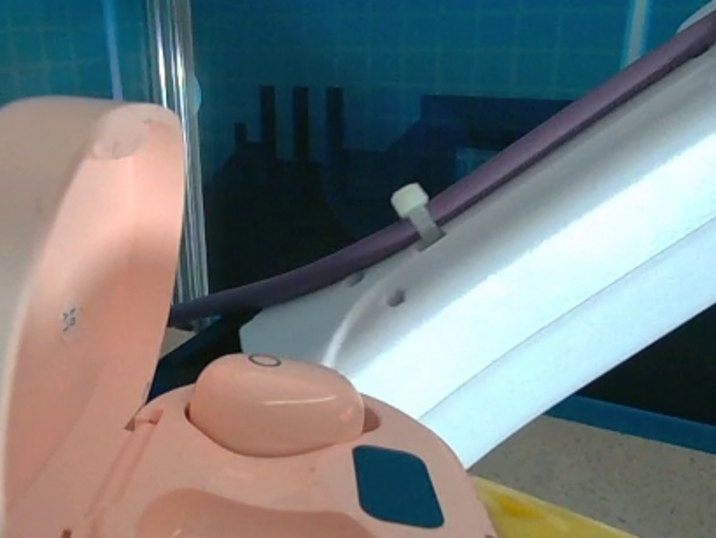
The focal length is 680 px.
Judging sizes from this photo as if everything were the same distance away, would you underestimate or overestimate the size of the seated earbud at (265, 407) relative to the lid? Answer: underestimate
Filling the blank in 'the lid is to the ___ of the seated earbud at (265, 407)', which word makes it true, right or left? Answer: left
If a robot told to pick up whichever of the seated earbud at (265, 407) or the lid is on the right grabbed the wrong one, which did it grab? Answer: the lid
